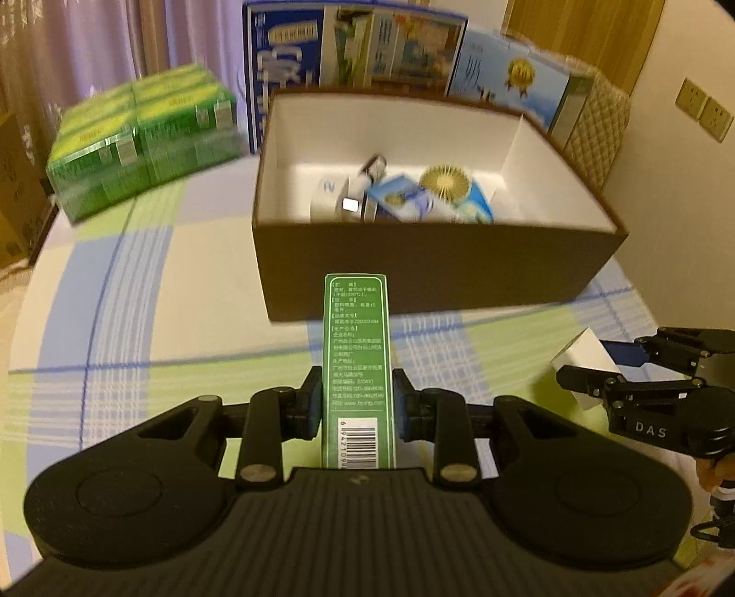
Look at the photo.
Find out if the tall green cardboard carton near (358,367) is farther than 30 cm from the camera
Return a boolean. false
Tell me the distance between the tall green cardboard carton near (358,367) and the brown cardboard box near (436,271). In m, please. about 0.146 m
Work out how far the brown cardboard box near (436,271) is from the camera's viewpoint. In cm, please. about 26.5 cm
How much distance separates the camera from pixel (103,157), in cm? about 30.2 cm
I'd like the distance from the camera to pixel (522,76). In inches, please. about 15.0 in
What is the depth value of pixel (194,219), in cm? about 36.4 cm
